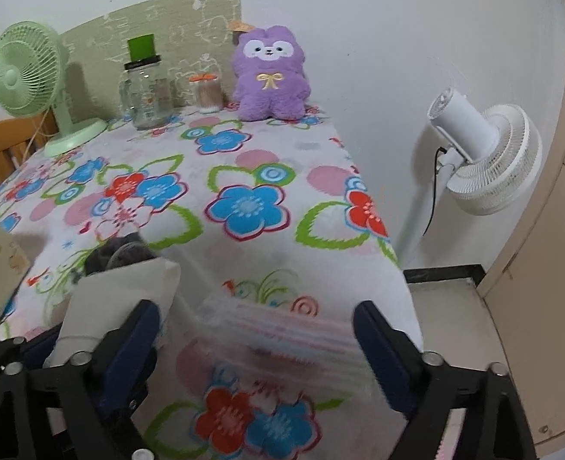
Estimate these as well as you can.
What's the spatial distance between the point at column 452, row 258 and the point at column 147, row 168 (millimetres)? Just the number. 1136
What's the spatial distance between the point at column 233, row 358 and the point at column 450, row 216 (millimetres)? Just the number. 936
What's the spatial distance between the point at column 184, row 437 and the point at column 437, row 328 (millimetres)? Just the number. 1081
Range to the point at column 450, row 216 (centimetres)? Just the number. 81.8
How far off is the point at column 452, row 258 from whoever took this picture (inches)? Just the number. 38.0
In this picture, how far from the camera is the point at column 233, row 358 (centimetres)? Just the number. 14.2
